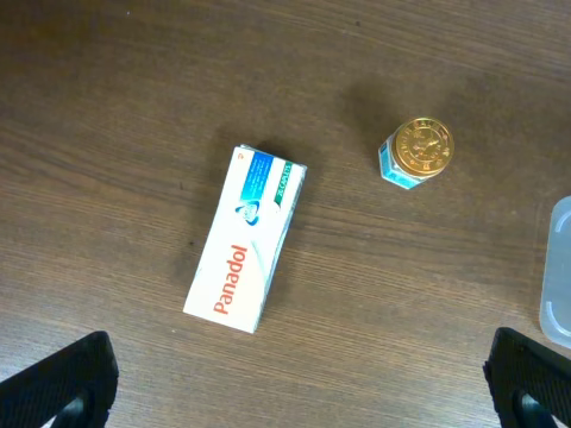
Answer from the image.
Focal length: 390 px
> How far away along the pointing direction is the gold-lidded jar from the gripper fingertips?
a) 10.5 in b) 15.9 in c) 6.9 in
c)
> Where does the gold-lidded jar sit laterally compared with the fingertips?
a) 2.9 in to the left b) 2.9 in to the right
b)
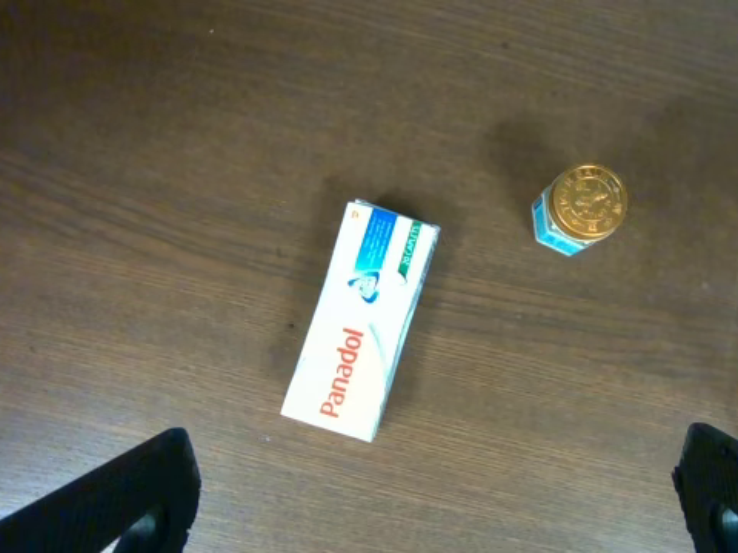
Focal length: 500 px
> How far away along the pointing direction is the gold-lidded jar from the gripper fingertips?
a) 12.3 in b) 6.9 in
b)
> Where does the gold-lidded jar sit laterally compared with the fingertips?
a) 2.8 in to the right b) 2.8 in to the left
a)
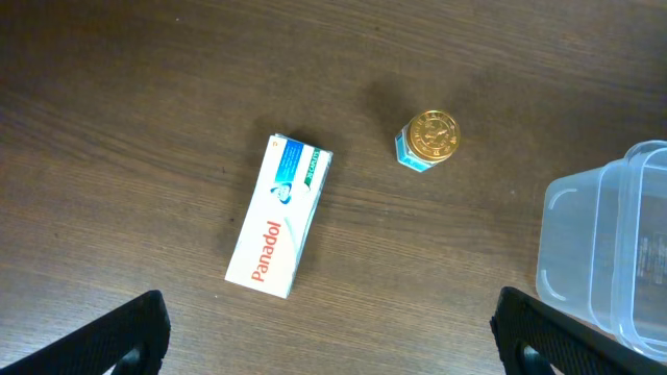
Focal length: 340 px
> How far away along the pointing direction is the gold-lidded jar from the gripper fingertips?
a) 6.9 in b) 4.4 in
a)
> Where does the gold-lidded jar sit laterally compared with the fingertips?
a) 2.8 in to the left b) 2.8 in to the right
b)
